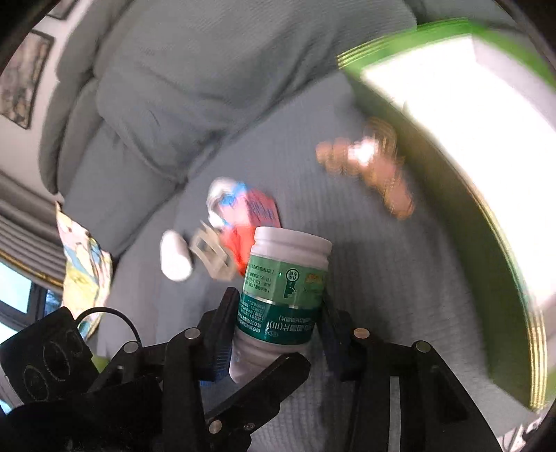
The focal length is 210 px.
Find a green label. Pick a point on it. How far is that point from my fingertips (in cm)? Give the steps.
Where the fingertips would meet: at (278, 295), depth ≈ 12.9 cm
Green label: at (280, 301), depth ≈ 9.3 cm
Forward = object depth - fingertip depth = 9.3 - 12.9 = -3.6 cm
Right of the fingertips ≈ 0.1 cm
Down from the fingertips ≈ -0.7 cm
Distance = √(forward² + right² + down²) = √((-3.6)² + 0.1² + (-0.7)²) = 3.7 cm
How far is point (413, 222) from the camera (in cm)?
12.7
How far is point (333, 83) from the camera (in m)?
0.26
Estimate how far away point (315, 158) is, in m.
0.22
